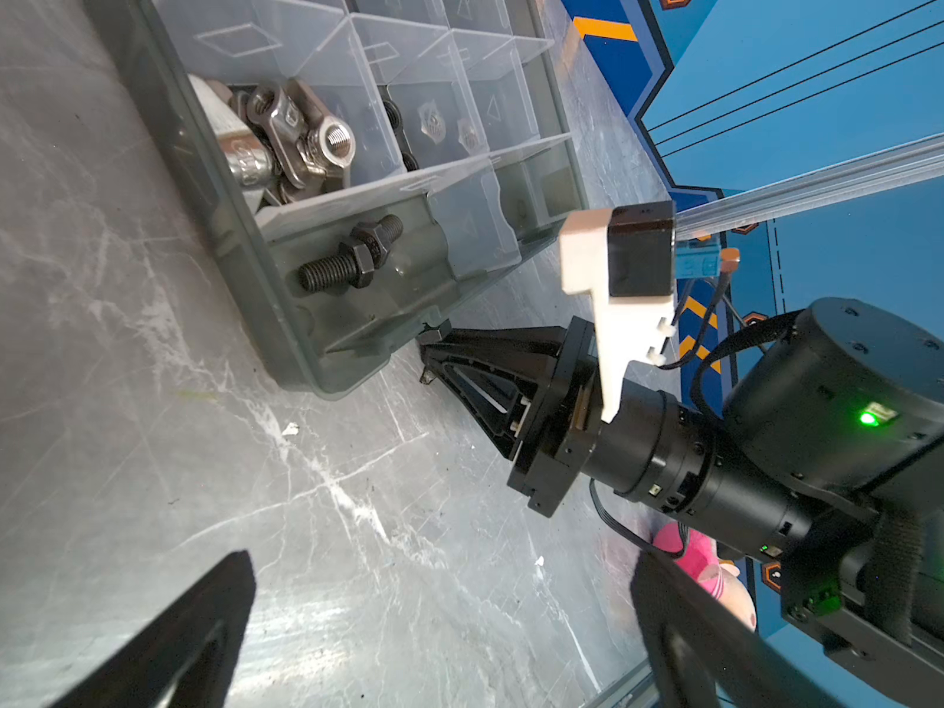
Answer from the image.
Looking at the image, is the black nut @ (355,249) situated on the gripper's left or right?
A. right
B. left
B
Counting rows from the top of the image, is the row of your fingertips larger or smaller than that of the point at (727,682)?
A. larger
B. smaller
B
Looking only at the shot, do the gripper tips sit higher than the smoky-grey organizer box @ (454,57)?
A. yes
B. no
B
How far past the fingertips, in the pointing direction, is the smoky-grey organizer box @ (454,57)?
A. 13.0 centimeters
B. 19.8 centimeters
B
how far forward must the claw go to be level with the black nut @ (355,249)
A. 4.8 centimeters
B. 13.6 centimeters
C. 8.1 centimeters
B
